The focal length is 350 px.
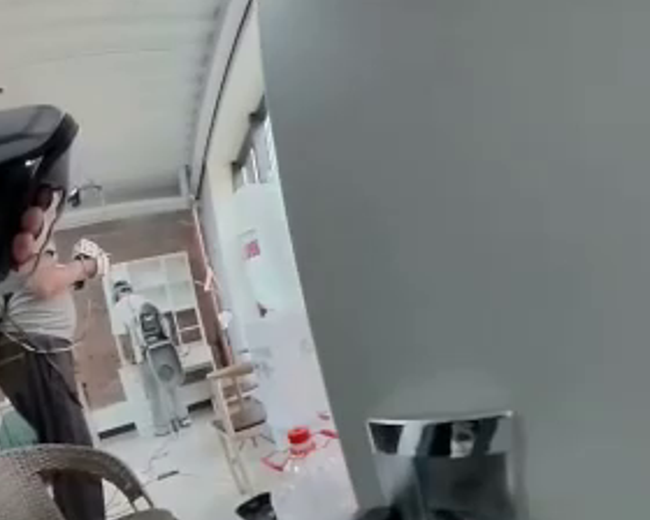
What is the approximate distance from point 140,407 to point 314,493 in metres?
3.48

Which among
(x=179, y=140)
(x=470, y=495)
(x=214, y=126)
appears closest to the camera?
(x=470, y=495)

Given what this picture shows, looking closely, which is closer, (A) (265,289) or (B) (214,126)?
(A) (265,289)

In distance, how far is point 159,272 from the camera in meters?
4.32

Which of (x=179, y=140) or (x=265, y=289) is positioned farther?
(x=179, y=140)

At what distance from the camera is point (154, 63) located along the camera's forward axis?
8.695ft

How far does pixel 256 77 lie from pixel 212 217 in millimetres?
1666

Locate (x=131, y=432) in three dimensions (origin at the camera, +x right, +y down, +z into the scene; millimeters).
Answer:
(-2320, 1828, 3659)

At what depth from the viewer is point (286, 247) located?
1333mm

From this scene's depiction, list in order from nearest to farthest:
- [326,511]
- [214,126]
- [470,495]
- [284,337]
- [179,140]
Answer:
[470,495], [326,511], [284,337], [214,126], [179,140]

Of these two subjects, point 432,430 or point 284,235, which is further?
point 284,235

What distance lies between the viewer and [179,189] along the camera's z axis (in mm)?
4558

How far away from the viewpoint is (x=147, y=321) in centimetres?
361.2

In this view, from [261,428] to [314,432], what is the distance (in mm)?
592

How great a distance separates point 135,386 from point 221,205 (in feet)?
6.88

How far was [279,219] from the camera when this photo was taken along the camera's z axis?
1338mm

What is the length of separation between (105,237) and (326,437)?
4.26 metres

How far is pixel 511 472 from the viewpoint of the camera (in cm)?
7.6

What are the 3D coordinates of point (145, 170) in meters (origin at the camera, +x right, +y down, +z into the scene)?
(-2.109, -1.082, 4.188)

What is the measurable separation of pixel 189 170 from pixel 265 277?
364.3 cm

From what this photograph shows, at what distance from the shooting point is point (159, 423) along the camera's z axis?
11.504ft

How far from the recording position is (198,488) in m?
2.07

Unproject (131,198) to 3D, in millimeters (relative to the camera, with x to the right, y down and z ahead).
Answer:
(-2358, -800, 4331)
